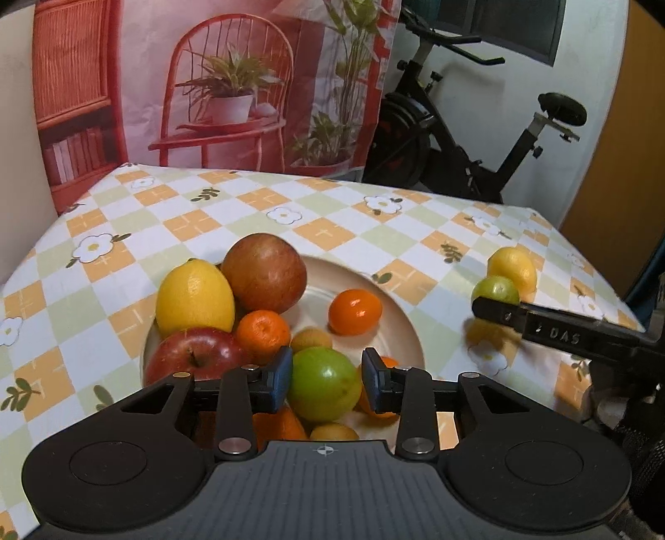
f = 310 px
From the camera's point of view, which is nearer: point <255, 354> or point <378, 384>? Tell me briefly.

Closer: point <378, 384>

How much distance separates the camera from point <357, 56>? Answer in a sentence.

I'd say 932 mm.

What's the camera depth reading for point <390, 268>? Tell me briefly.

Estimated at 325 mm.

At what distance from the camera does point <532, 278> appear? Tell me briefly.

288 mm, roughly.

